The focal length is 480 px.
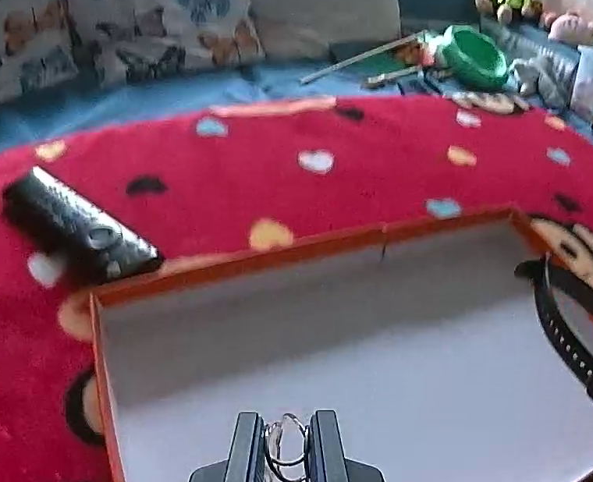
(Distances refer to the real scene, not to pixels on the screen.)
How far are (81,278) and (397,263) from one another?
208 mm

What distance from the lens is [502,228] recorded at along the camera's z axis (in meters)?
0.338

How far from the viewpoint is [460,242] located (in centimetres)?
33.0

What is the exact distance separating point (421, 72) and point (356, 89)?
30.3 cm

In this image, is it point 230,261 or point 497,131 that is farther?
point 497,131

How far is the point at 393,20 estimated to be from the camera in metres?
1.680

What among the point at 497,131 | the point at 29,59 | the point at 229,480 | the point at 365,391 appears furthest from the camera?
the point at 29,59

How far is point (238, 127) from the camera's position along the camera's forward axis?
0.448m

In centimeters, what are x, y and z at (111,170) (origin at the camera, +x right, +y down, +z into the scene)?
(-15.3, -6.2, 38.0)

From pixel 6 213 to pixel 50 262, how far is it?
8.1cm

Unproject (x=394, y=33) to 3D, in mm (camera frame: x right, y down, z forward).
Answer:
(370, -803, 1696)

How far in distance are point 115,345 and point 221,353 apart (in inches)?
2.39

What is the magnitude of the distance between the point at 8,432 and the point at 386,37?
1.785 meters

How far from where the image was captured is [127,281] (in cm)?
25.4

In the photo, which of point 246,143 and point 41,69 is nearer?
point 246,143

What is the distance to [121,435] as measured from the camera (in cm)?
21.1

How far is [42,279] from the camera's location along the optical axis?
0.283m

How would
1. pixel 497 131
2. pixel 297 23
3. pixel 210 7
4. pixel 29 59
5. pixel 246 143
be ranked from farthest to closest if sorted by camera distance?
1. pixel 297 23
2. pixel 210 7
3. pixel 29 59
4. pixel 497 131
5. pixel 246 143

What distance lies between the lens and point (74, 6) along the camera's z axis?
4.281 feet

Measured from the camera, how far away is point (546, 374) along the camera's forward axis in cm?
25.8

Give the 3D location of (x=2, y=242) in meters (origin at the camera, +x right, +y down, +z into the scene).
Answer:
(-0.214, -0.004, 0.305)

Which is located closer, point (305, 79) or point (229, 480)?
point (229, 480)

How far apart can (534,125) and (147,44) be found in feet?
3.928
